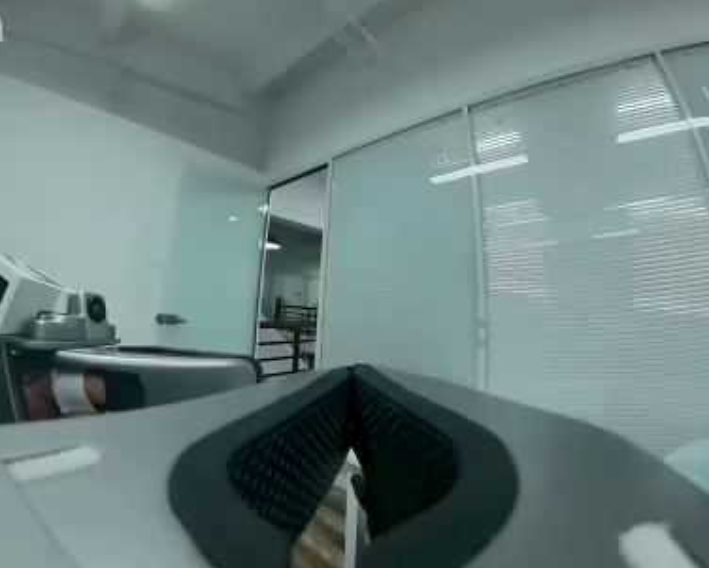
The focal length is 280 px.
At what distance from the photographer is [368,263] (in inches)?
87.63

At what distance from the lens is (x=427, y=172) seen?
1.979 meters

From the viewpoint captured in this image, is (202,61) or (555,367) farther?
(202,61)

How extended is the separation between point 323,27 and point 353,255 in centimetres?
244.9

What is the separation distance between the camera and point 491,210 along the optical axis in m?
1.669

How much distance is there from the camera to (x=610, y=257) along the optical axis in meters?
1.230

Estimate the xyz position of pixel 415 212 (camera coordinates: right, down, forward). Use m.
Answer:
(0.451, -0.519, 2.012)

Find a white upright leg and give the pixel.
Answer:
(349, 529)

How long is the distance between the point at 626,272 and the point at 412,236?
1.366m

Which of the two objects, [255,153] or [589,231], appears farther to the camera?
[255,153]

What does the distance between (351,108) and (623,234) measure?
2493mm

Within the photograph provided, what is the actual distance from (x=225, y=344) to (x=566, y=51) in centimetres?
396.1

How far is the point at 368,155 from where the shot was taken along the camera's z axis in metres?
2.330

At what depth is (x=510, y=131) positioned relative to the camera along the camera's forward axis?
1.587 metres

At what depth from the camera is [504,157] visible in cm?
161.8

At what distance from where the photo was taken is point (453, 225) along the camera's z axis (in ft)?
5.994

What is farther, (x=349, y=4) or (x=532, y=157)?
(x=349, y=4)

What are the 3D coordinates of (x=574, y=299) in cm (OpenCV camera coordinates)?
(120.4, 12.3, 135.4)
